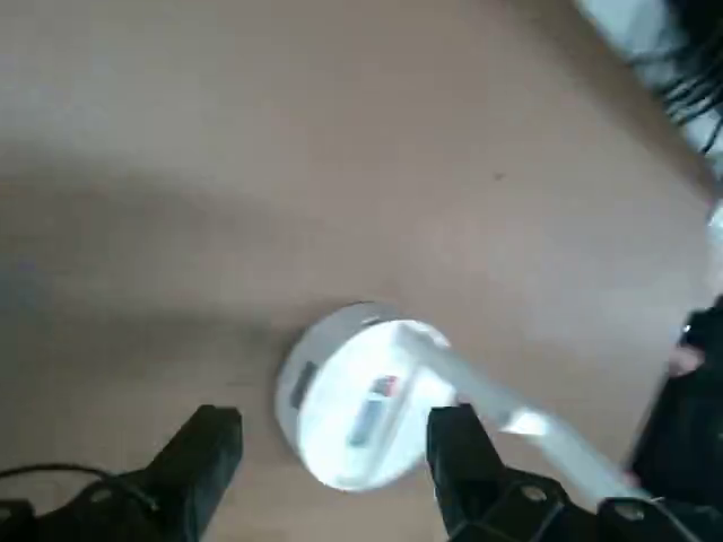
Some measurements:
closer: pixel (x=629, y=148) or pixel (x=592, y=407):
pixel (x=629, y=148)
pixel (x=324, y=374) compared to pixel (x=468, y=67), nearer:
pixel (x=324, y=374)
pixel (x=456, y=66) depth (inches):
11.3
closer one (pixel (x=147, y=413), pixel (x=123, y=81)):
pixel (x=123, y=81)
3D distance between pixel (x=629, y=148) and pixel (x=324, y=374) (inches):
14.7
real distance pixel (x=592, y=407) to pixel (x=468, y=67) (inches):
16.1
